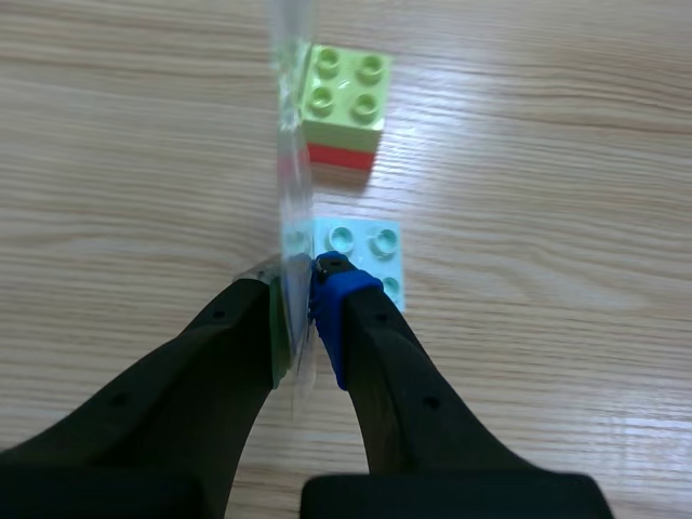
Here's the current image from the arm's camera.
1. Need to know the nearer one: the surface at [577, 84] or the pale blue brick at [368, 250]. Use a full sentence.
Looking at the surface at [577, 84] and the pale blue brick at [368, 250], the camera sits closer to the pale blue brick at [368, 250].
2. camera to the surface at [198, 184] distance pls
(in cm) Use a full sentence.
The z-distance from the camera to the surface at [198, 184] is 19.0 centimeters.
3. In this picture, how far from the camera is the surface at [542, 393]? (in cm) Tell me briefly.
The surface at [542, 393] is at a depth of 18.3 centimeters.
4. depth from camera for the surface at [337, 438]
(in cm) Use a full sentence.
In camera coordinates, the surface at [337, 438] has a depth of 17.4 centimeters.
